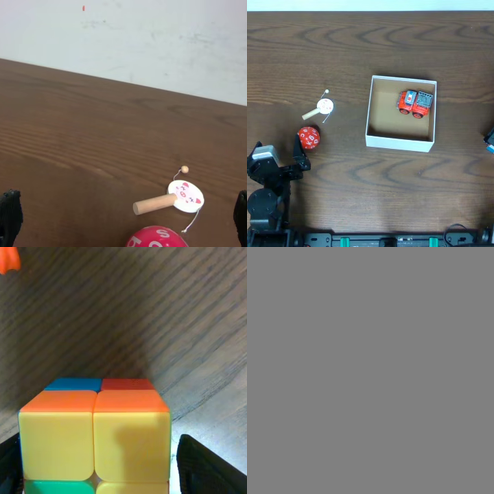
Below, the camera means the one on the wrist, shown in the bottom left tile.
Query: left/right distance from the fingertips to the multicoloured plastic cube seen at 60,431
Result: It's 0.014 m to the left.
